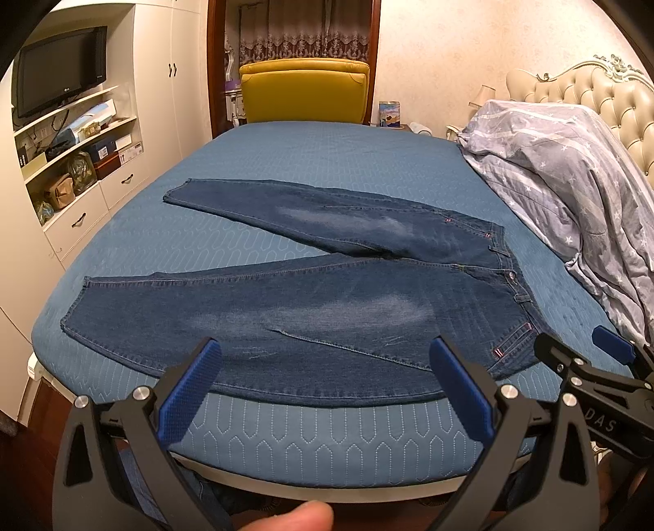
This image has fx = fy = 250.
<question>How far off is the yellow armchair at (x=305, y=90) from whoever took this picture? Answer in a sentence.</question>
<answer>The distance between the camera and the yellow armchair at (x=305, y=90) comes out to 1.32 m.</answer>
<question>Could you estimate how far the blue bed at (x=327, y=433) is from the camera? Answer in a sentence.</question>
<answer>The camera sees the blue bed at (x=327, y=433) at a depth of 0.26 m.</answer>
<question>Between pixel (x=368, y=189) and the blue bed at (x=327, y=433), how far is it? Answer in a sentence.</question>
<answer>The distance from the blue bed at (x=327, y=433) to pixel (x=368, y=189) is 0.64 m.</answer>
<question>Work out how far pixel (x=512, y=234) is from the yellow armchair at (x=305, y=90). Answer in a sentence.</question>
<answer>The straight-line distance between pixel (x=512, y=234) and the yellow armchair at (x=305, y=90) is 1.42 m.</answer>
